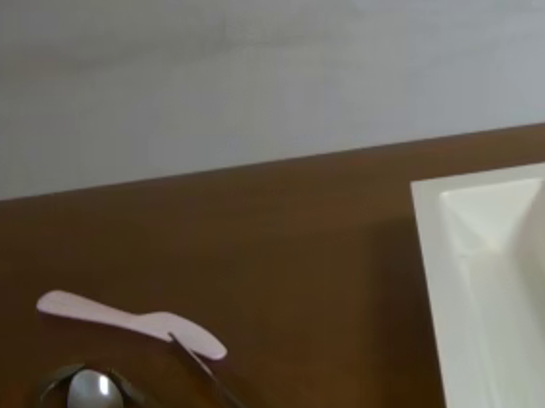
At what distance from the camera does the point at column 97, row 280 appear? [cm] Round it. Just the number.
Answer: 52
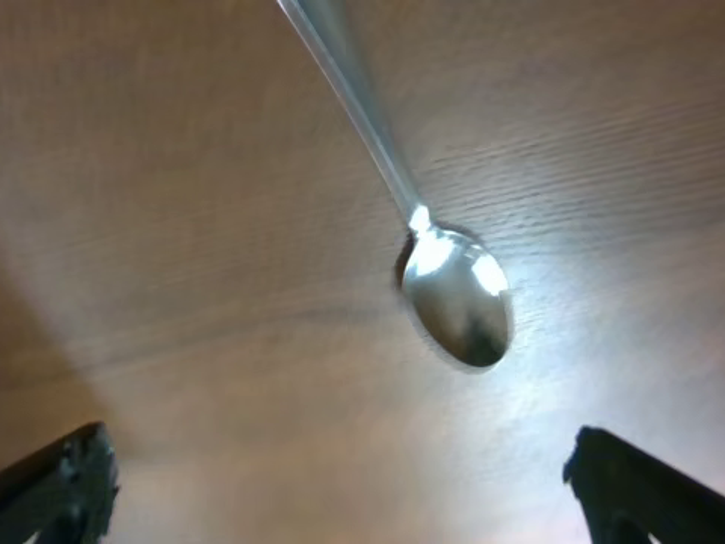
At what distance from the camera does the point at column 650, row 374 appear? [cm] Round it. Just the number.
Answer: 28
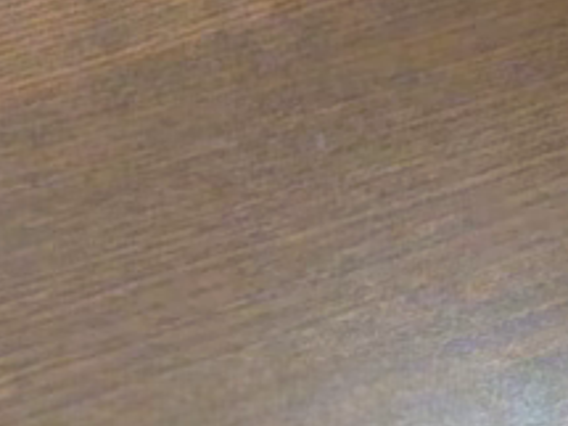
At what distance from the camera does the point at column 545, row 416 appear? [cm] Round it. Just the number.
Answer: 31
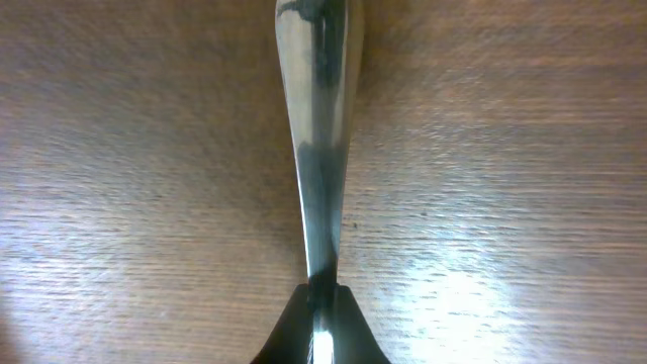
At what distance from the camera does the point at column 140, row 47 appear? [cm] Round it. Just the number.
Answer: 9
